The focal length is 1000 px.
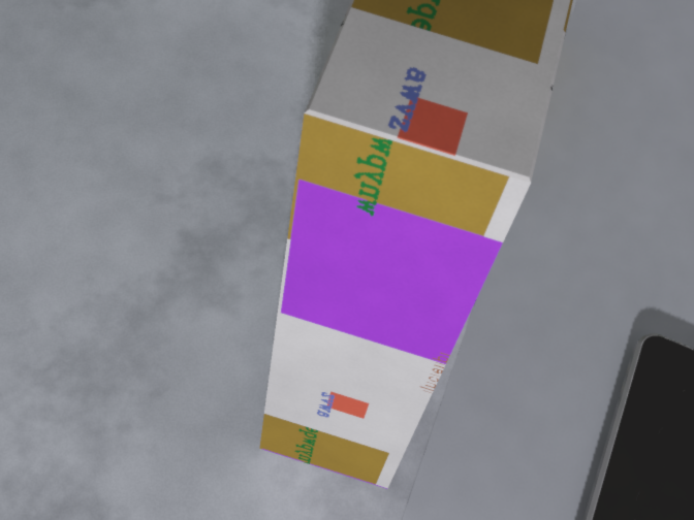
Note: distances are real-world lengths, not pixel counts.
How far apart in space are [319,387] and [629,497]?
5.82 inches

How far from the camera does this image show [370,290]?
0.281m

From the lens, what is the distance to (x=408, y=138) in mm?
226

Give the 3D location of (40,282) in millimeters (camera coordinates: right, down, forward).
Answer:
(-131, 10, 431)

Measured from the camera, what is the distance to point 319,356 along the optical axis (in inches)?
12.71

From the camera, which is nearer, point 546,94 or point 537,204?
point 546,94

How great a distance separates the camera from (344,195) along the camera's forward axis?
0.816 ft

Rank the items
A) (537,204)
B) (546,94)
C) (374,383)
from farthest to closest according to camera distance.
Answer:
1. (537,204)
2. (374,383)
3. (546,94)

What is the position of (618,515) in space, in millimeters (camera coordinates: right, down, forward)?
(109, 102, 397)

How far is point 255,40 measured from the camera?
20.49 inches

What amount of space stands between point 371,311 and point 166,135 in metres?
0.225

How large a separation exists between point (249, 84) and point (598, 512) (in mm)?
265

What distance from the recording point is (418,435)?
0.414 metres

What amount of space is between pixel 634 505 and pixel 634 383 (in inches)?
2.17

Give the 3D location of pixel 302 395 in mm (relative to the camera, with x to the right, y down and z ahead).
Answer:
(-16, 48, 351)

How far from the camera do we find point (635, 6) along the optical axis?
57.1cm

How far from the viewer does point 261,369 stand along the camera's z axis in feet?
1.383

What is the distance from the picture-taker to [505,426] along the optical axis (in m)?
0.421

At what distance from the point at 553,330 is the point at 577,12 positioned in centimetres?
20.9

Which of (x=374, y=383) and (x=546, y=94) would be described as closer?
(x=546, y=94)

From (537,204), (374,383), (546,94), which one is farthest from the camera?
(537,204)
